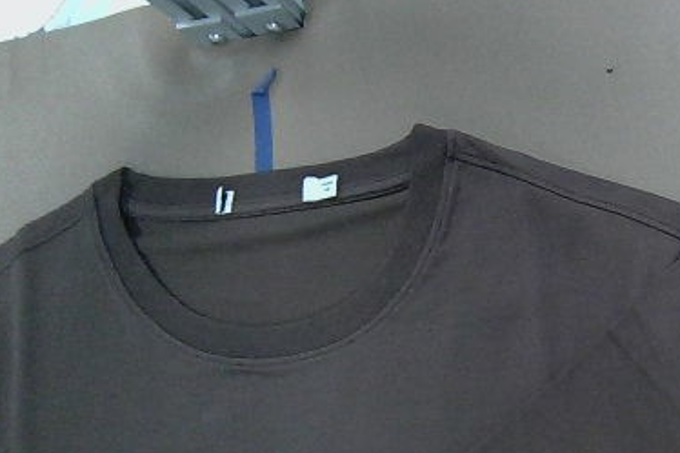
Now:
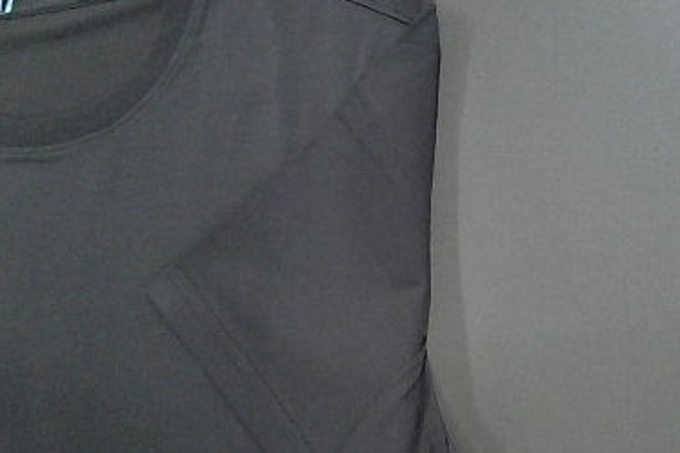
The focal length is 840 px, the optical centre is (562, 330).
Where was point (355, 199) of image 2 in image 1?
[630, 425]
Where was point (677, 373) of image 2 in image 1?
out of view
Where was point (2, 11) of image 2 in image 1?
[221, 211]
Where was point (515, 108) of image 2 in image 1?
out of view
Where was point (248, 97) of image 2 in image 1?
[503, 311]
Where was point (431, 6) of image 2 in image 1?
out of view
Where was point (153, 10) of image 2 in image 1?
[392, 215]
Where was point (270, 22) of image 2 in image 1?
[525, 233]
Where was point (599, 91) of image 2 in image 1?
out of view
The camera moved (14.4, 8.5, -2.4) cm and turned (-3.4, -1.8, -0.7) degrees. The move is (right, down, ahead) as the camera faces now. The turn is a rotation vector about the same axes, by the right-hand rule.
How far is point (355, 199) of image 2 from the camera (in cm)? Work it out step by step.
Same point in image 1: (630, 425)
Lens distortion: small
Without the rotation = (630, 425) rotated by (3.4, 1.8, 0.7) degrees = (655, 376)
Disparity in x = 655 - 355 = 300 px
Pixels from centre = 655 - 562 = 93 px
Depth = (focal length * move right - pixels from centre * move ahead) / disparity = (840 * 14.4 - 93 * (-2.4)) / 300 = (12096 - (-223.2)) / 300 = 12319.2 / 300 = 41.1 cm
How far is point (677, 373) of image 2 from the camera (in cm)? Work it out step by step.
Same point in image 1: out of view, so can't triangulate
Depth by eye: about 37.8 cm
